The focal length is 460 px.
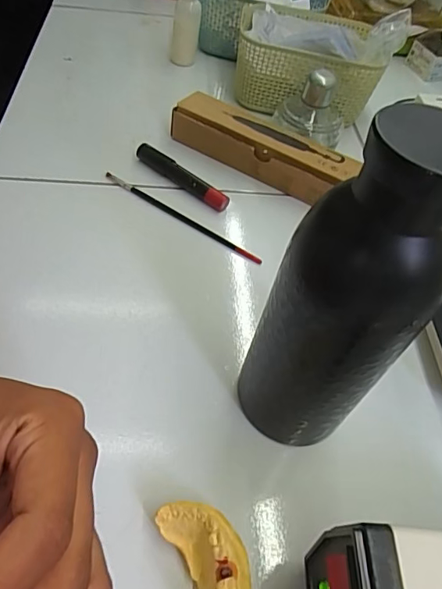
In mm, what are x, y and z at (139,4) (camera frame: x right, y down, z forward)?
(-130, -465, 701)

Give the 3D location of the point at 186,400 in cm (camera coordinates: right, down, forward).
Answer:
(-2.4, 7.1, 31.7)

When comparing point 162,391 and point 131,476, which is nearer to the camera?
point 131,476

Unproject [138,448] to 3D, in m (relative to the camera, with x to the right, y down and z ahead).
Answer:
(-0.051, 0.094, 0.291)

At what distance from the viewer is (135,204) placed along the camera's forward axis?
425mm

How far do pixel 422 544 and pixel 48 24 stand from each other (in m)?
0.766

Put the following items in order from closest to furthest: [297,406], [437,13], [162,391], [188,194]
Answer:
1. [297,406]
2. [162,391]
3. [188,194]
4. [437,13]

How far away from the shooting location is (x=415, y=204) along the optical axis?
0.556 feet

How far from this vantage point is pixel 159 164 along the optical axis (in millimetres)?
447

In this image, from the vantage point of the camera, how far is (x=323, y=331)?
8.66 inches

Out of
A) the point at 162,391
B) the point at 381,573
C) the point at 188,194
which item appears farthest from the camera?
the point at 188,194

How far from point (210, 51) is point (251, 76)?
13.9 centimetres

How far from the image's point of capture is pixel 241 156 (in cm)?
45.2

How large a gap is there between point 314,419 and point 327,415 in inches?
0.41

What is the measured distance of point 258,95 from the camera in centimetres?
51.1

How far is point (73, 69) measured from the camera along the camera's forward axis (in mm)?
660

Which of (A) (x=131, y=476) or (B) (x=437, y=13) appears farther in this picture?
(B) (x=437, y=13)

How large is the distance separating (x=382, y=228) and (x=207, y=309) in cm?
19.9

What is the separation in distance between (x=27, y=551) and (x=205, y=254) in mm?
283

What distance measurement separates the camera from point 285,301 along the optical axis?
0.223 m

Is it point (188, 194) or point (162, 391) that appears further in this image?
point (188, 194)

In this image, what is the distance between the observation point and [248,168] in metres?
0.460

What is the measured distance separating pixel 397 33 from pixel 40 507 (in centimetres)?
48.1
